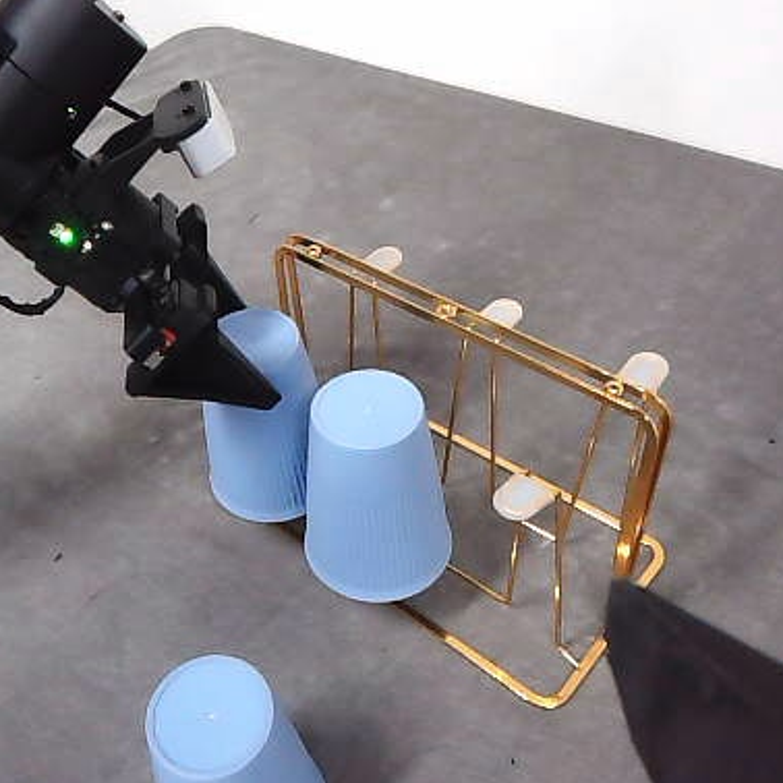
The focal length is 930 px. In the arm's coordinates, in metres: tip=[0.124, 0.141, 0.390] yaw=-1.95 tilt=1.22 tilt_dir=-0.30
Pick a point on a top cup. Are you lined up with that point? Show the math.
Top cup: pixel (257, 446)
Where the gripper would land, going straight down: below the image
Offset right in the image ≈ -0.053 m
Offset up in the image ≈ 0.291 m
Image right, in the arm's axes = (cos(yaw), sin(yaw)) = (cos(-1.95), sin(-1.95)) = (-0.370, -0.929)
Image up, in the arm's axes = (-sin(yaw), cos(yaw)) = (0.929, -0.370)
Move = offset right × image right + offset up × image up = -0.053 × (-0.370, -0.929) + 0.291 × (0.929, -0.370) = (0.290, -0.058) m
Target = tip + move = (0.124, 0.141) + (0.290, -0.058) = (0.414, 0.083) m
Distance to move = √(0.290² + (-0.058)²) = 0.296 m
Lined up (within 0.02 m)? 0.296 ≥ 0.02, so no
